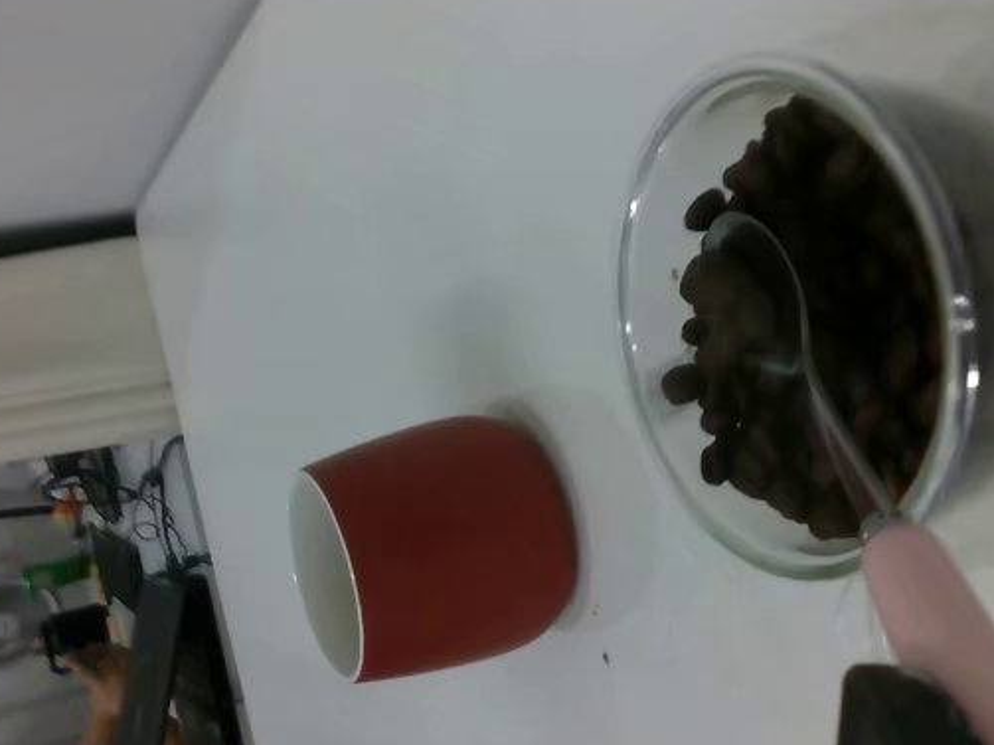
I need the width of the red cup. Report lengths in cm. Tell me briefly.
Edge to edge, the red cup spans 10.8 cm.
